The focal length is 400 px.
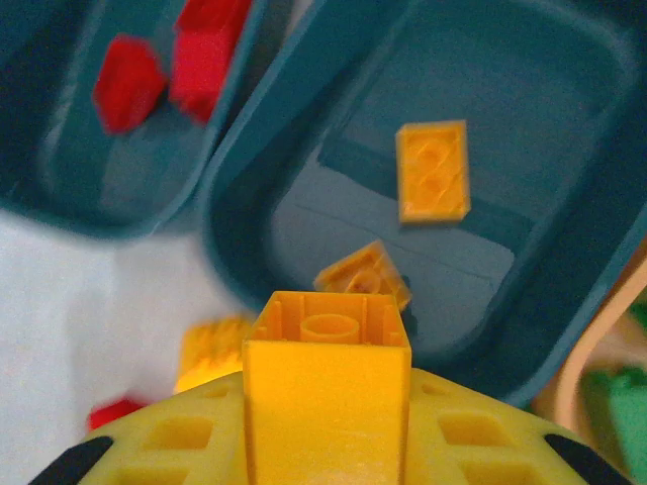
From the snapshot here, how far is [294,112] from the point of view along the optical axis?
20.7 cm

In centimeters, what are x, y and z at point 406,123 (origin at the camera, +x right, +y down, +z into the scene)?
(5.1, -7.0, 23.1)

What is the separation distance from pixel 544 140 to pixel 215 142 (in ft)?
0.576

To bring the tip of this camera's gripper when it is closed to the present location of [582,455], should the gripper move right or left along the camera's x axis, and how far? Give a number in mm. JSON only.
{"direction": "right", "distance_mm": 37}

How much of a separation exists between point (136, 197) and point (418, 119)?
180 millimetres

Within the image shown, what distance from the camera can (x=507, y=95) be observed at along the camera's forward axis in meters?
0.224

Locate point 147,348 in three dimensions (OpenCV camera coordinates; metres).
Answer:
(-0.105, 0.064, 0.242)

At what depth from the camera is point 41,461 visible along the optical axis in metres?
0.244

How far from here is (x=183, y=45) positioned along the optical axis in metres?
0.223

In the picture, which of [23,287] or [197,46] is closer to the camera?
[197,46]

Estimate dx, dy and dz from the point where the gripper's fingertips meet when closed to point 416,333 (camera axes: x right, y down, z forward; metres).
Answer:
(0.051, 0.014, 0.122)

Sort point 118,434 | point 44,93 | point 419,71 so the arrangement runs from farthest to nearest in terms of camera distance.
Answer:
1. point 44,93
2. point 419,71
3. point 118,434

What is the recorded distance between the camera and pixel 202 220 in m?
0.175

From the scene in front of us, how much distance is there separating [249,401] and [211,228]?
0.115m

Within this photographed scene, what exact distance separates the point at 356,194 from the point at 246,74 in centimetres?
8.8

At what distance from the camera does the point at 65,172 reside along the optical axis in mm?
261

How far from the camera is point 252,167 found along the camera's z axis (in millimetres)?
200

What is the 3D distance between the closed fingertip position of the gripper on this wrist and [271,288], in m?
0.111

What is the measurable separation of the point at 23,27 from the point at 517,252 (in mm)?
314

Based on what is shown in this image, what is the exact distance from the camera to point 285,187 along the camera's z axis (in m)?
0.234

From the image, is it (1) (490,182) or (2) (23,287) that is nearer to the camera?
(1) (490,182)

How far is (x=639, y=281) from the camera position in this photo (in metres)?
0.146

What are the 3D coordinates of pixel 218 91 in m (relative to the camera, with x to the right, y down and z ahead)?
(-0.055, -0.084, 0.217)

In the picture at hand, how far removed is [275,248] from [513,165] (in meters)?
0.141

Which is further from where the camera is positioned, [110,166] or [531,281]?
[110,166]

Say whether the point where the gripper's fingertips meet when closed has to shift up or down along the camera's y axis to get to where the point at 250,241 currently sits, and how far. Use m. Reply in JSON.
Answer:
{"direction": "up", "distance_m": 0.036}

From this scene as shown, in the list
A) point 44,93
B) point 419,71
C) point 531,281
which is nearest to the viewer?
point 531,281
